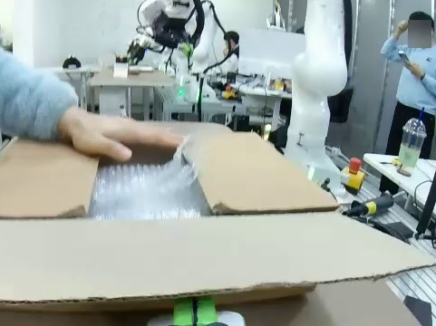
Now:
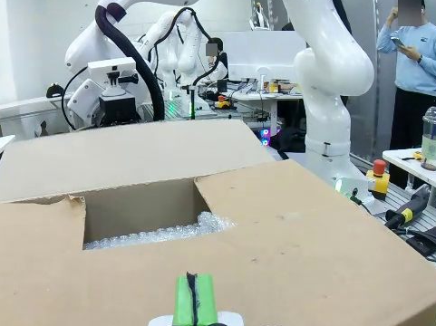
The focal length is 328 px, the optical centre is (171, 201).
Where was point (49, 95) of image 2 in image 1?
[65, 66]
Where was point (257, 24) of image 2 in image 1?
[274, 24]
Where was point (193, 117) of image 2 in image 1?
[199, 103]
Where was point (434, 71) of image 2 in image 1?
[435, 90]
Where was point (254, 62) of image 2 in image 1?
[263, 60]
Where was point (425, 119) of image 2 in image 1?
[404, 129]
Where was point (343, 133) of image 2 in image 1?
[321, 129]
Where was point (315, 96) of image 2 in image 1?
[300, 94]
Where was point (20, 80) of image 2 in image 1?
[39, 48]
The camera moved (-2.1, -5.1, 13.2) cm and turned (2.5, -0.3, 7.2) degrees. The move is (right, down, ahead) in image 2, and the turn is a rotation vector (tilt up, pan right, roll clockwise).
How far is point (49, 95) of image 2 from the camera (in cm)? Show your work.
In image 1: (65, 66)
Lens distortion: too large to triangulate
Depth by eye ≈ 298.9 cm
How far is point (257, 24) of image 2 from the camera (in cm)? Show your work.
In image 1: (274, 24)
Lens distortion: too large to triangulate
Depth by eye ≈ 298.5 cm
